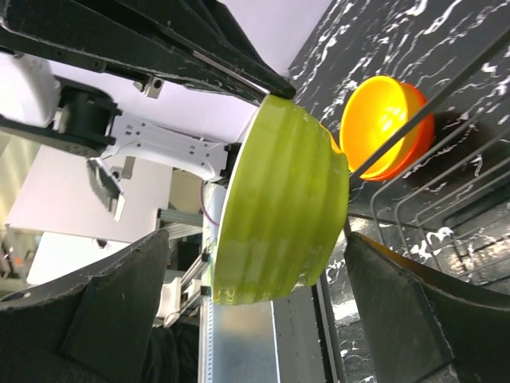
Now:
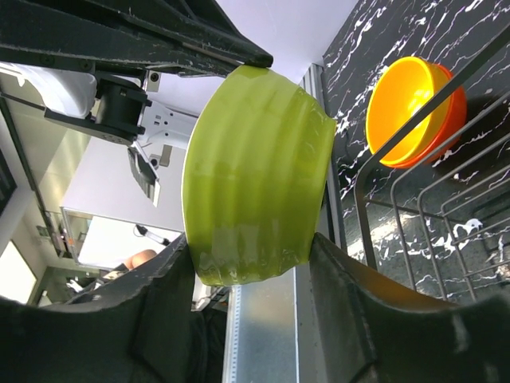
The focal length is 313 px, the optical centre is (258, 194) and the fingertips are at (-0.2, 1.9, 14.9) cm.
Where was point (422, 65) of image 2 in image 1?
[394, 84]
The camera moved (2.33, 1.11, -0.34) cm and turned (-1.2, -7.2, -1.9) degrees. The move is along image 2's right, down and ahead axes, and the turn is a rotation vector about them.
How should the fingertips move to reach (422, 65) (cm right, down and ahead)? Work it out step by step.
Match in image 1: (394, 84)
Lens distortion: small
Without the rotation = (394, 84) rotated by (1.2, 7.2, 1.9) degrees = (449, 74)
Parallax in x = 449 - 422 = 27 px
Pixels from centre = 449 - 258 = 191 px
Depth = (focal length × move right - pixels from centre × move ahead) / parallax = (313 × 2.33 - 191 × (-0.34)) / 27 = (729.29 - (-64.94)) / 27 = 794.23 / 27 = 29.4 cm
Right of the camera ≈ 15.7 cm
Down from the camera ≈ -12.3 cm
Offset = (right, down, depth) - fingertips = (15.7, -12.3, 29.4) - (-0.2, 1.9, 14.9) = (15.9, -14.2, 14.5) cm
Between the fingers? no
